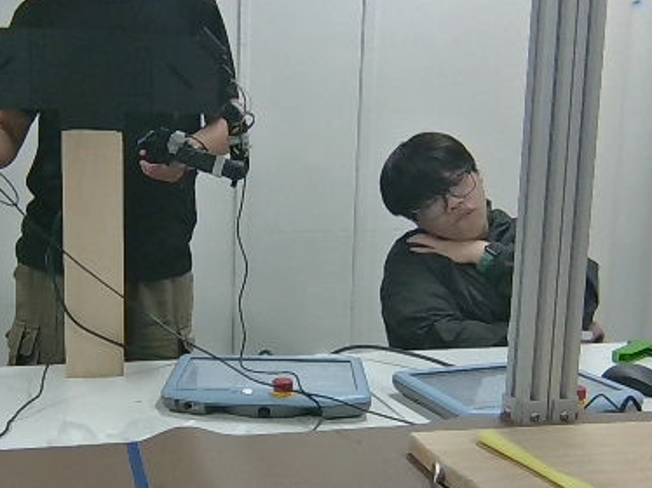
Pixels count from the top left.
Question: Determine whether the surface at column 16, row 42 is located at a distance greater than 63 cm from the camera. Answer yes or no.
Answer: Yes.

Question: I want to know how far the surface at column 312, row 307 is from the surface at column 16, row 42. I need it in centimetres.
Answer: It's about 173.7 cm.

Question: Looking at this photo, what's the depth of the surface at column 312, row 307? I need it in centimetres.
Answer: 279.7 cm.

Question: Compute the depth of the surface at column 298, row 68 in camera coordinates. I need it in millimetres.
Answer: It's 2689 mm away.

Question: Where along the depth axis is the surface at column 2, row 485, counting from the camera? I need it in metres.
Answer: Approximately 0.599 m.

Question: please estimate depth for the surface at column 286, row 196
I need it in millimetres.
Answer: The surface at column 286, row 196 sits about 2727 mm away.

